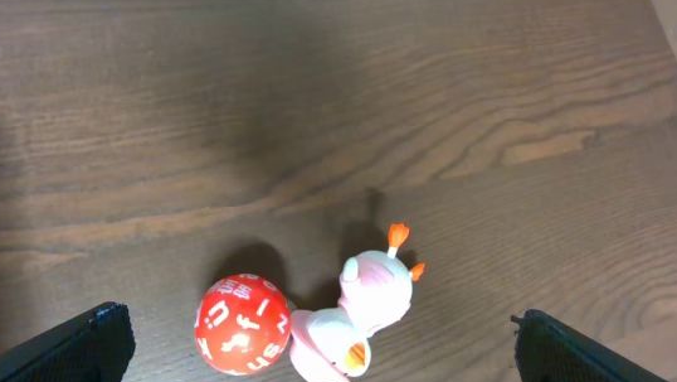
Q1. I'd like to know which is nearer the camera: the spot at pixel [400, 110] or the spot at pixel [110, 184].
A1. The spot at pixel [110, 184].

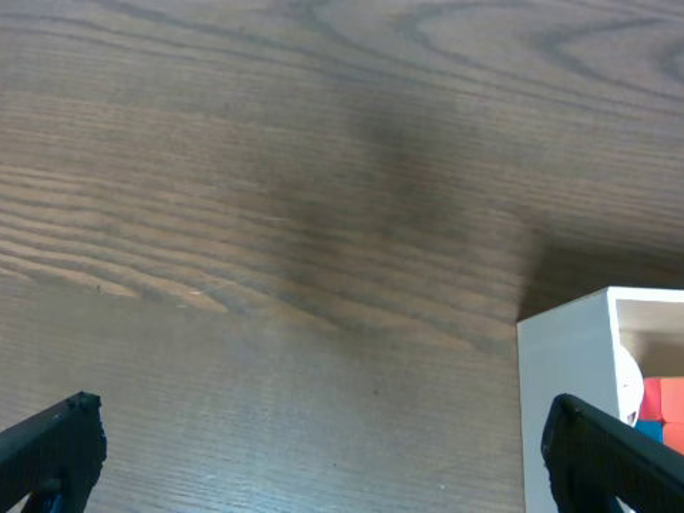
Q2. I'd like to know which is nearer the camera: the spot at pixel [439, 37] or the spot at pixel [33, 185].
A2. The spot at pixel [33, 185].

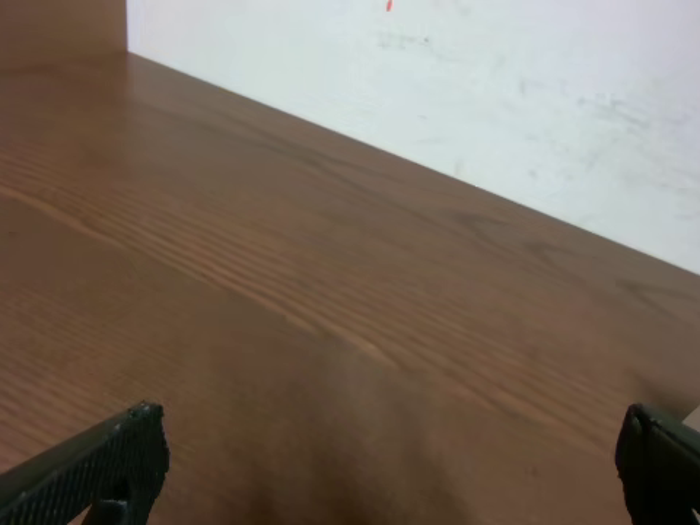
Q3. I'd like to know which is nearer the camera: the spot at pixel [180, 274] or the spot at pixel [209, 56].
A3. The spot at pixel [180, 274].

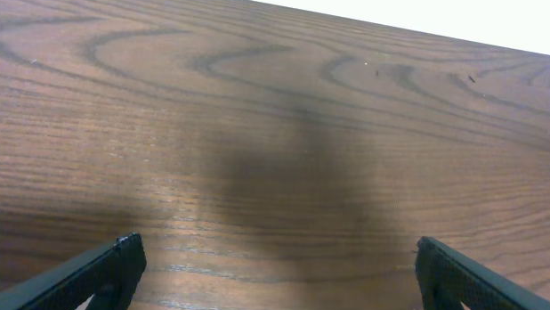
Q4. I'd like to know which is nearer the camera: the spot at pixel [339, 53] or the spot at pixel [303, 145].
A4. The spot at pixel [303, 145].

